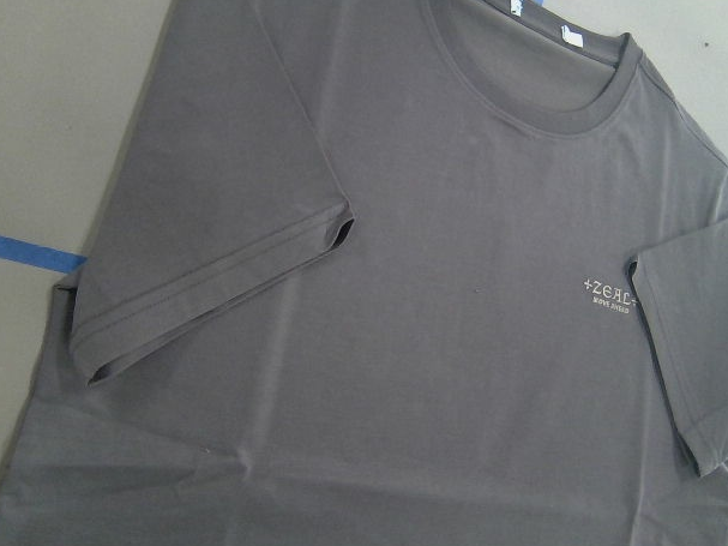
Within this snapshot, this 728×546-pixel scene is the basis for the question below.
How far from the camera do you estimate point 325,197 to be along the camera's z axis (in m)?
0.328

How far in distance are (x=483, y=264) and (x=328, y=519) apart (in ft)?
0.601

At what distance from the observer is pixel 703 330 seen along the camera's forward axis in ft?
1.443

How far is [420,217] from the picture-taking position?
13.91 inches

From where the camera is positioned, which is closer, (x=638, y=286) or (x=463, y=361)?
(x=463, y=361)

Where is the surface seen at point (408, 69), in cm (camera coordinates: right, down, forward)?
(2.9, -13.2, 36.3)

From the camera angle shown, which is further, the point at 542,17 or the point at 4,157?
the point at 542,17

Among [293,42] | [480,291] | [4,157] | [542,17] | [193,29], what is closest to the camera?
[4,157]

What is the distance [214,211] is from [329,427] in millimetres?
135

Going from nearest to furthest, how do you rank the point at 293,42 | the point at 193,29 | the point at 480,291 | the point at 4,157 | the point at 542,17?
1. the point at 4,157
2. the point at 193,29
3. the point at 293,42
4. the point at 480,291
5. the point at 542,17

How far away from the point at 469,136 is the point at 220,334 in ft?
0.686

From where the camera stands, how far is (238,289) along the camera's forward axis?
0.988 feet

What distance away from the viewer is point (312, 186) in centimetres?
32.6

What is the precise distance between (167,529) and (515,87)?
0.353 metres

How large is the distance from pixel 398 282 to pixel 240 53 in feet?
0.529

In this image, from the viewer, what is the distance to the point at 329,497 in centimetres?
30.9

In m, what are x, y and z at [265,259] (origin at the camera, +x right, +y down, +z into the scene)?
(-0.054, -0.007, 0.310)

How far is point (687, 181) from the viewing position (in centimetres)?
45.9

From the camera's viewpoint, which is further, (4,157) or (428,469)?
(428,469)

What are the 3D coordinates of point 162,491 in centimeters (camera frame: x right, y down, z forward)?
(-10.0, 10.8, 27.6)

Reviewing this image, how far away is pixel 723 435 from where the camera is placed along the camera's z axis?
1.395ft

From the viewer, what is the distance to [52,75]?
27.9cm

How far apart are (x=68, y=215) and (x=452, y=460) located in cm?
25.5
